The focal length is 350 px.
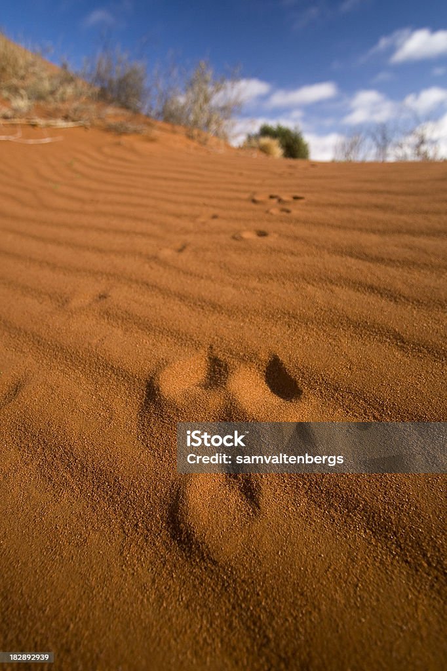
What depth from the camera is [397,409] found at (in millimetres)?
905

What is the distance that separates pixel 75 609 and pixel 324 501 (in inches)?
20.4

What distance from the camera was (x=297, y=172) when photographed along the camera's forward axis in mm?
3027

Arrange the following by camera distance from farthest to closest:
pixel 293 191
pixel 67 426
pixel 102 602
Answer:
pixel 293 191, pixel 67 426, pixel 102 602

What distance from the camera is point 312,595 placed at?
614 millimetres

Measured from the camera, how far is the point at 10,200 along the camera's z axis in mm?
2586

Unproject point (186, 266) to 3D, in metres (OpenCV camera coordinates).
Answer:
(-0.17, -0.33, 1.65)

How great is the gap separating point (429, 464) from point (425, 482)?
0.17 ft

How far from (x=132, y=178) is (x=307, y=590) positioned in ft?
9.98

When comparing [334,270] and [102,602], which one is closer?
[102,602]

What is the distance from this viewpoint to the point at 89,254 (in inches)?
73.0

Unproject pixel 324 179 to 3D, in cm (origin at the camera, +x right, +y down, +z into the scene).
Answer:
(76, -117, 263)

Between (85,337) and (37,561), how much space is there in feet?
2.46

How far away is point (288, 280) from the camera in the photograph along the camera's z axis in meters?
1.47

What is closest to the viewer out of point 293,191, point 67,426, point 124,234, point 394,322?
point 67,426

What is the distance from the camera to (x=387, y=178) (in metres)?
2.42

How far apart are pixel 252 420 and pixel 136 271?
1.03m

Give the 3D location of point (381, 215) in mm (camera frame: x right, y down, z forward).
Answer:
(840, -634, 1851)

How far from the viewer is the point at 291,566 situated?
0.65m

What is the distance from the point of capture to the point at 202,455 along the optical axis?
0.86 meters

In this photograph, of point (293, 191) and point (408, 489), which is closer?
point (408, 489)

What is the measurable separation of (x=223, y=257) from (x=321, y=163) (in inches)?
99.4
